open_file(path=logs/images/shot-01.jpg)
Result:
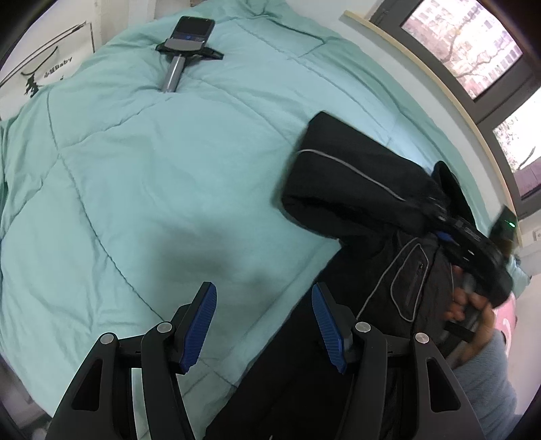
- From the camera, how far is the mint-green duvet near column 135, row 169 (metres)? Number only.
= 0.234
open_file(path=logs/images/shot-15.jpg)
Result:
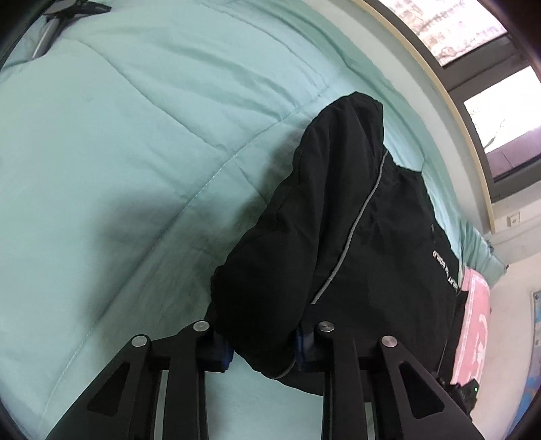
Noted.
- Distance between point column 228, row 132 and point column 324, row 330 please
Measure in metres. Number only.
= 0.152
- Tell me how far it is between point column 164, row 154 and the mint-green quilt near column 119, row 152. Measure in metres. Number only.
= 0.033
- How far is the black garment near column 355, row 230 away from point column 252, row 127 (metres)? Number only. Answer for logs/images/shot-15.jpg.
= 0.130
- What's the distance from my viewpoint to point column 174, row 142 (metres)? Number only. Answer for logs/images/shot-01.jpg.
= 0.265
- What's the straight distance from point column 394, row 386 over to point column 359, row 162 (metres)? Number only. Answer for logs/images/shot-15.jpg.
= 0.183
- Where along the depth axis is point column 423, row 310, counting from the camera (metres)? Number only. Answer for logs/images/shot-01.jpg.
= 0.314
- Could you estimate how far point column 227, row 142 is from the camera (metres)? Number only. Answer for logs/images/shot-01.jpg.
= 0.293
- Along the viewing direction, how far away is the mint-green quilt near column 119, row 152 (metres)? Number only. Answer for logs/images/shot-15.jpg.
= 0.101
